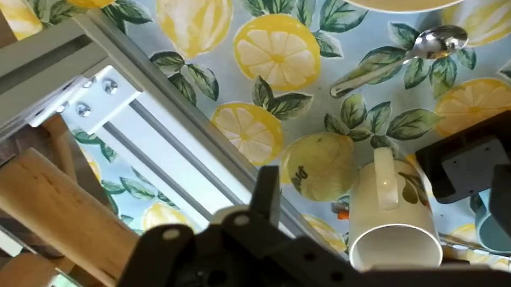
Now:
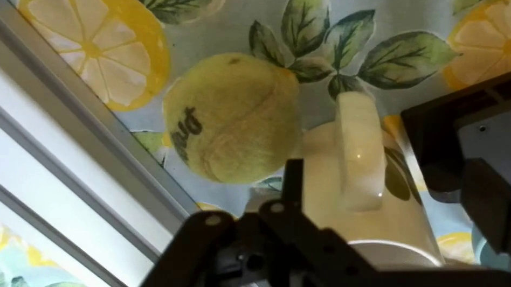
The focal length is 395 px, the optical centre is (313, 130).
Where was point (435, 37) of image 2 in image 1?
[427, 110]
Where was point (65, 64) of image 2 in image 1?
[231, 144]
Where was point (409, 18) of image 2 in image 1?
[410, 103]
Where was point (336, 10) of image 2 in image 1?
[369, 103]
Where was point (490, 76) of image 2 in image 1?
[465, 127]
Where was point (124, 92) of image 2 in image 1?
[260, 155]
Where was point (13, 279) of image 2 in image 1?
hidden
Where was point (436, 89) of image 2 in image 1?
[434, 137]
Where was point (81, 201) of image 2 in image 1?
hidden
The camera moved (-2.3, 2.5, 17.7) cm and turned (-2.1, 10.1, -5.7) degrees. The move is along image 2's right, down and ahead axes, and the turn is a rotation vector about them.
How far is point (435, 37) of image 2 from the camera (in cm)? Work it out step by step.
In image 1: (427, 110)
Lens distortion: small
With the camera's turn undone = (427, 110) rotated by (2.1, -10.1, 5.7) degrees = (357, 104)
Parallax in x = 357 - 435 = -78 px
Pixels from centre = 357 - 313 = 44 px
Depth = (focal length * move right - pixels from centre * move ahead) / parallax = (395 * (-2.3) - 44 * 17.7) / (-78) = (-908.5 - 778.8) / (-78) = -1687.3 / (-78) = 21.6 cm
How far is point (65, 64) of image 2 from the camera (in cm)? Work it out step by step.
In image 1: (231, 144)
Lens distortion: small
With the camera's turn undone = (231, 144) rotated by (2.1, -10.1, 5.7) degrees = (155, 118)
Parallax in x = 155 - 65 = 90 px
Pixels from centre = 155 - 313 = -158 px
Depth = (focal length * move right - pixels from centre * move ahead) / parallax = (395 * (-2.3) - (-158) * 17.7) / 90 = (-908.5 - (-2796.6)) / 90 = 1888.1 / 90 = 21.0 cm
